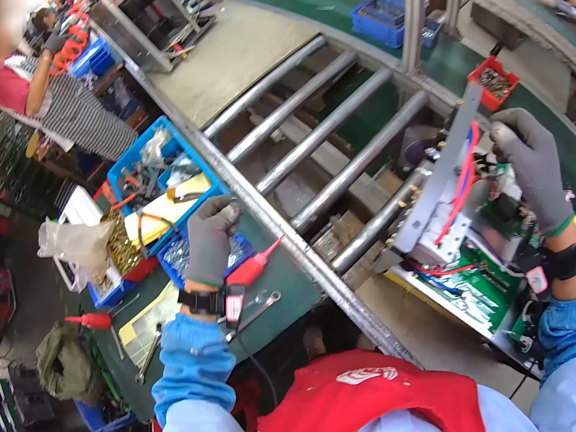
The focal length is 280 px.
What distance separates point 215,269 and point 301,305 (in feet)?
0.94

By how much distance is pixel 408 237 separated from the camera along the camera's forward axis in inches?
9.89

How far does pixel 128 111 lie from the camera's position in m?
1.49

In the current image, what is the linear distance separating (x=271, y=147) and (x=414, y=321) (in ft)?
3.28

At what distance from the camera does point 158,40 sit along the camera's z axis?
2.899ft

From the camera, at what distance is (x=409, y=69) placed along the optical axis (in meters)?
0.72

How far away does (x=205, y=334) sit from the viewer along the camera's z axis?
346 millimetres

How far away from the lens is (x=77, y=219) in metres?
0.81

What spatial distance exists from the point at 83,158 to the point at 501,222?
2.13 m

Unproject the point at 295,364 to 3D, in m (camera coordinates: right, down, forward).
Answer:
(0.055, 0.751, 1.258)

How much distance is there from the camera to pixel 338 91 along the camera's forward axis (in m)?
1.59

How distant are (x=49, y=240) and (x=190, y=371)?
0.49 meters

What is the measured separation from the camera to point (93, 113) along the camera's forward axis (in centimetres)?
95.2

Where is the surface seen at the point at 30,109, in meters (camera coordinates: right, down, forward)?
(-0.939, -0.382, 0.623)

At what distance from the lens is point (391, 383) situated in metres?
0.24

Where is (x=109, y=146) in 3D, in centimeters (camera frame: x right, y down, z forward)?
(-82.3, -31.5, 106.3)

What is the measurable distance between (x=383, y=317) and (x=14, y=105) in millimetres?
1388

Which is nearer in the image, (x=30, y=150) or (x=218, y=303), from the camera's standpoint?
(x=218, y=303)

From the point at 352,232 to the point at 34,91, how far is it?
1.31 m
